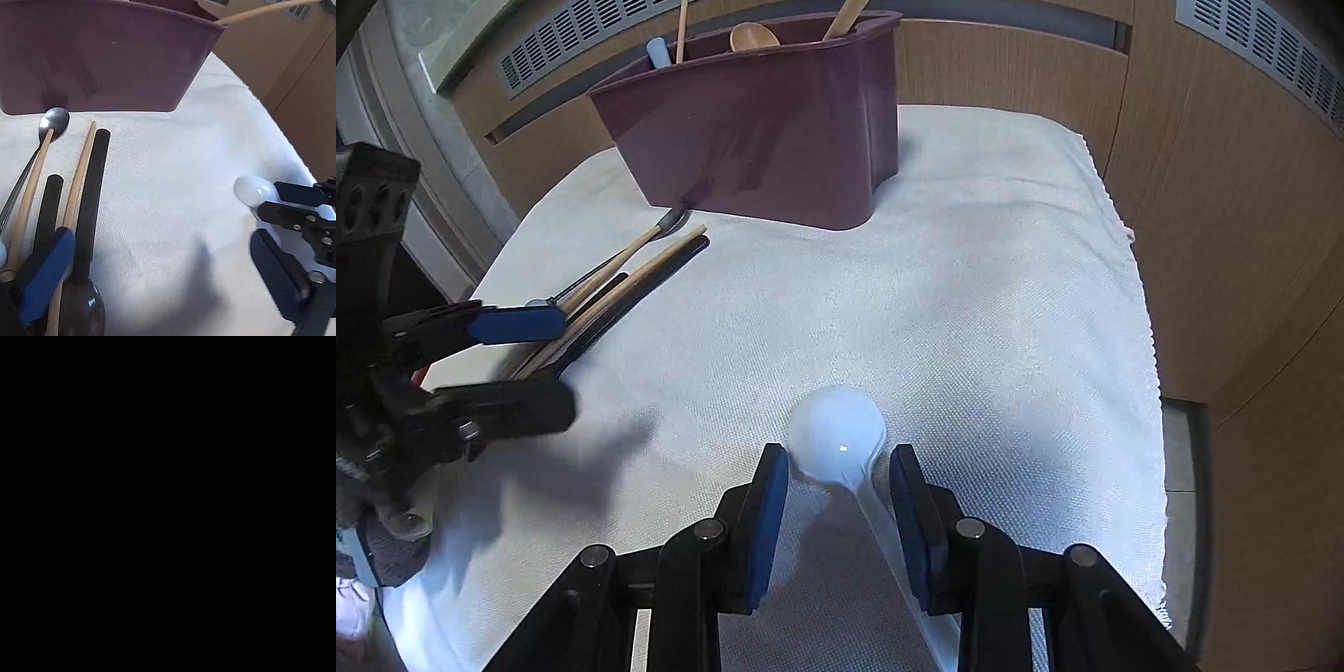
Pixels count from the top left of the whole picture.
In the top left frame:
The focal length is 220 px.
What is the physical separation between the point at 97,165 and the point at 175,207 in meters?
0.066

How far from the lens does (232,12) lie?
0.358 m

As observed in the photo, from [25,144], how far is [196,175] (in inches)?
5.63

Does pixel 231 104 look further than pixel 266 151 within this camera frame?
Yes

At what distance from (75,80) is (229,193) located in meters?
0.159

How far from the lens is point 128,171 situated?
16.8 centimetres

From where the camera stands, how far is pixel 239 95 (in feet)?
0.905

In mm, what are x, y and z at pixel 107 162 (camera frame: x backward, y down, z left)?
(-166, -4, 46)

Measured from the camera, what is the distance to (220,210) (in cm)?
17.7

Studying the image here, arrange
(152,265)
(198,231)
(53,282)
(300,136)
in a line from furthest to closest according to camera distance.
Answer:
(300,136), (198,231), (152,265), (53,282)

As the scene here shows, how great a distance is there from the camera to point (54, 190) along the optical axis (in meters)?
0.138

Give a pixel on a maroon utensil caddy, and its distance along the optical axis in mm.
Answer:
(95,65), 147 mm

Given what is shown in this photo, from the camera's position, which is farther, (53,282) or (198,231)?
(198,231)

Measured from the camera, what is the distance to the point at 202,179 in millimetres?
189

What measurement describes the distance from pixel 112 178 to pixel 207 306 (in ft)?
0.375

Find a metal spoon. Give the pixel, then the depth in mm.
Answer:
[53,126], 161 mm

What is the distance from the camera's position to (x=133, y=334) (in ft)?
0.346

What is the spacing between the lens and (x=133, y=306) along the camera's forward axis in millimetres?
116

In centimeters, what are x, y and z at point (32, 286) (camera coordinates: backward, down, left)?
(-6.1, 4.3, 4.8)

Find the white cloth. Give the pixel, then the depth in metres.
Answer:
(178,209), 0.165 metres
